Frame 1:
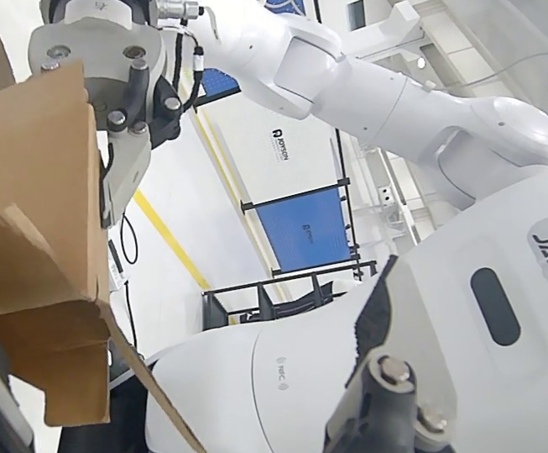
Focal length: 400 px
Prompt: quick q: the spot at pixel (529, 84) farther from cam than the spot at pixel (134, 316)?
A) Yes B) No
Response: A

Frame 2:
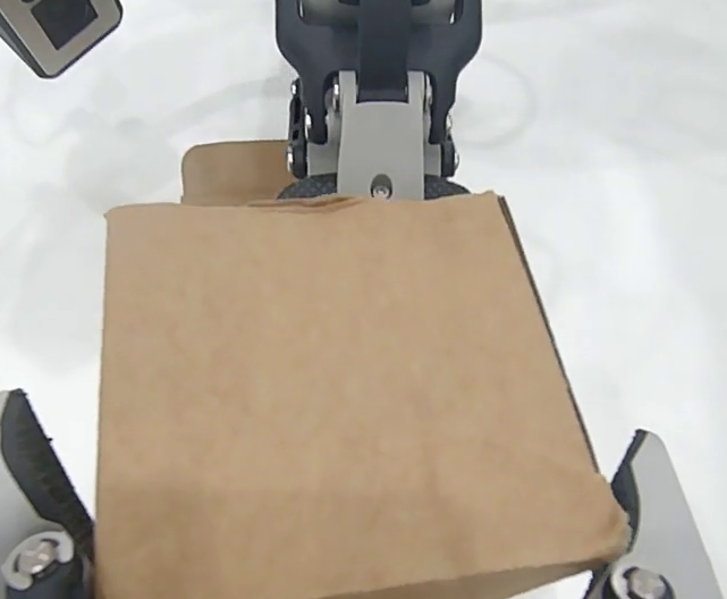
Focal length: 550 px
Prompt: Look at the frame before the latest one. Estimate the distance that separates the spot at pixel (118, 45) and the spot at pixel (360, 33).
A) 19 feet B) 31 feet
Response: A

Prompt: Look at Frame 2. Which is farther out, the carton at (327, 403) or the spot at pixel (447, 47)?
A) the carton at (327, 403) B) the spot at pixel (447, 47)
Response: B

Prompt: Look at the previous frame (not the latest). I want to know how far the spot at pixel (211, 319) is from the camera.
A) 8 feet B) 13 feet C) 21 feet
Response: A

